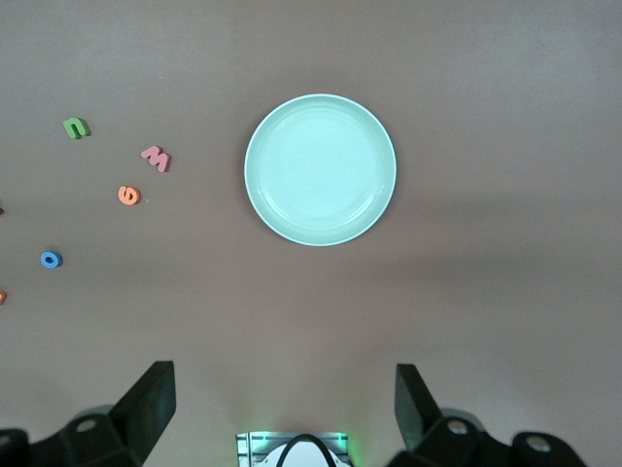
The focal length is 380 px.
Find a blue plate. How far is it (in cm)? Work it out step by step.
Pixel: (321, 169)
Opposite edges: (245, 170), (396, 170)
Size in pixels = 396 - 245 = 151 px
Real size ≈ 19.7 cm
Distance from the camera = focal length · real size / size in pixels = 380 · 19.7 / 151 = 49.6 cm
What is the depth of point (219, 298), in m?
0.574
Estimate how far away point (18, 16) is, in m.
0.453
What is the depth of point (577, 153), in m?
0.512
